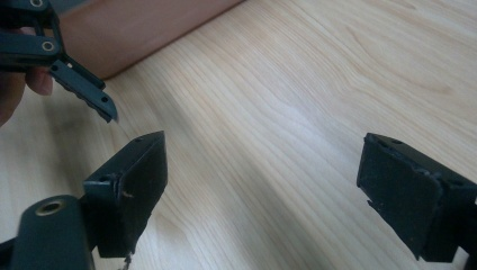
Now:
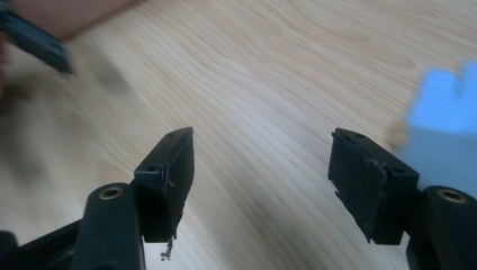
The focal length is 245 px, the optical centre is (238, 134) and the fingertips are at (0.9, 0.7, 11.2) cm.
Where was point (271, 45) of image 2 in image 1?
[335, 91]
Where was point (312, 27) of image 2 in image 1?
[382, 72]
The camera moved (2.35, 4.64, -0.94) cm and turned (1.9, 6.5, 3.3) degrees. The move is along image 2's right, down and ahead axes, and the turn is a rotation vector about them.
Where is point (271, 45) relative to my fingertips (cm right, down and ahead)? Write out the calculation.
In image 1: (335, 91)
Lens distortion: small
Corrected for the turn = (335, 91) rotated by (-1.9, -6.5, -3.3) degrees = (301, 96)
Parallax in y = 96 - 45 = 51 px
Pixels from centre = 96 - 134 = -38 px
Depth = (focal length · move down - pixels from centre · move ahead) / parallax = (245 · 4.64 - (-38) · (-0.94)) / 51 = (1136.8 - 35.72) / 51 = 1101.08 / 51 = 21.6 cm
Right of the camera = (x - centre x) · depth / focal length = (271 - 238) · 21.6 / 245 = 2.9 cm
Down from the camera = (y - centre y) · depth / focal length = (45 - 134) · 21.6 / 245 = -7.8 cm
Offset = (right, down, depth) - fingertips = (2.9, -7.8, 21.6) - (0.9, 0.7, 11.2) = (2.0, -8.5, 10.4) cm
Between the fingers? no
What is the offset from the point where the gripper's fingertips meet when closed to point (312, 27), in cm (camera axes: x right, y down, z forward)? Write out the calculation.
In image 1: (382, 72)
Lens distortion: small
Corrected for the turn = (382, 72) rotated by (-1.9, -6.5, -3.3) degrees = (343, 77)
Parallax in y = 77 - 27 = 50 px
Pixels from centre = 77 - 134 = -57 px
Depth = (focal length · move down - pixels from centre · move ahead) / parallax = (245 · 4.64 - (-57) · (-0.94)) / 50 = (1136.8 - 53.58) / 50 = 1083.22 / 50 = 21.7 cm
Right of the camera = (x - centre x) · depth / focal length = (312 - 238) · 21.7 / 245 = 6.6 cm
Down from the camera = (y - centre y) · depth / focal length = (27 - 134) · 21.7 / 245 = -9.5 cm
Offset = (right, down, depth) - fingertips = (6.6, -9.5, 21.7) - (0.9, 0.7, 11.2) = (5.7, -10.2, 10.5) cm
Between the fingers? no
